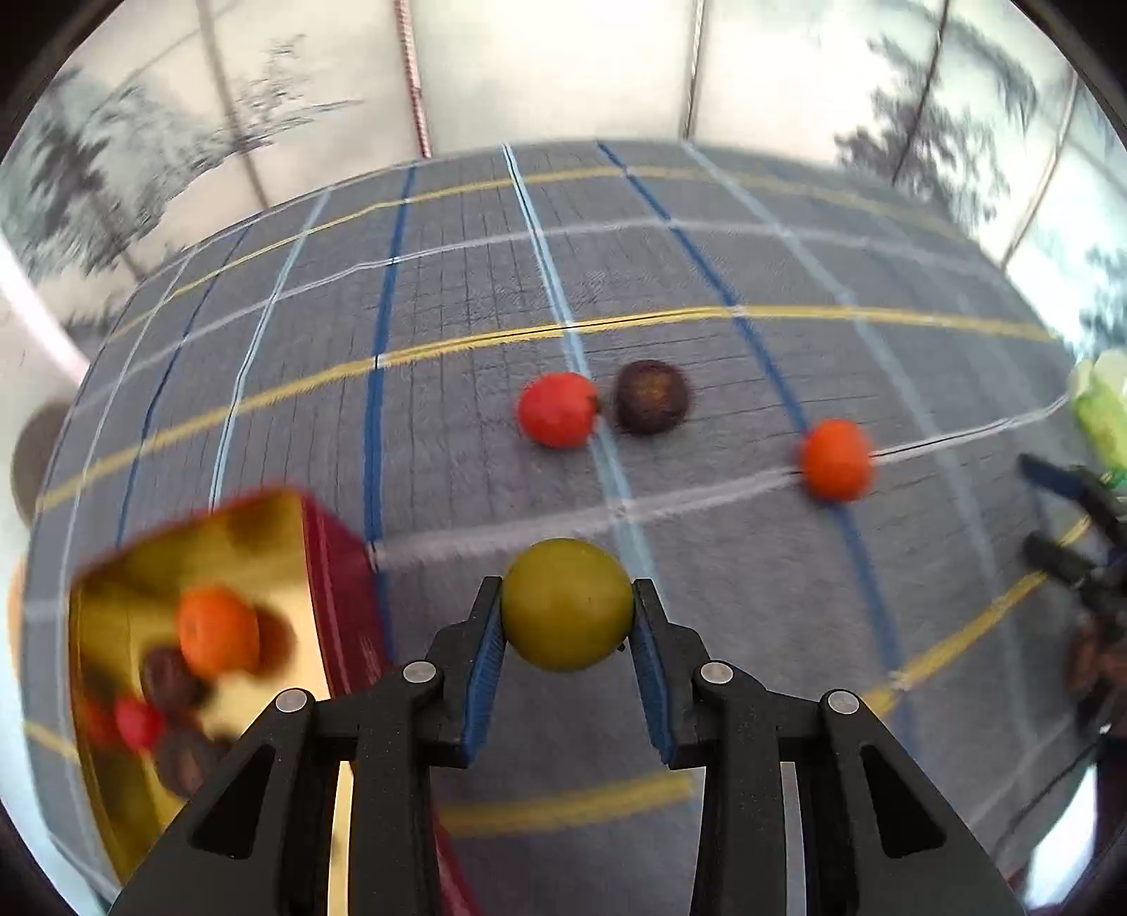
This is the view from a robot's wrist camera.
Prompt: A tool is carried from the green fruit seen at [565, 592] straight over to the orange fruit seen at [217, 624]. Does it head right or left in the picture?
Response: Left

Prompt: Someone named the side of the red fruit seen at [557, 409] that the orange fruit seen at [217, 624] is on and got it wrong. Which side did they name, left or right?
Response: Right

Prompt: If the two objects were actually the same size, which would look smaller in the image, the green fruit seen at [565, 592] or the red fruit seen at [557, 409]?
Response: The red fruit

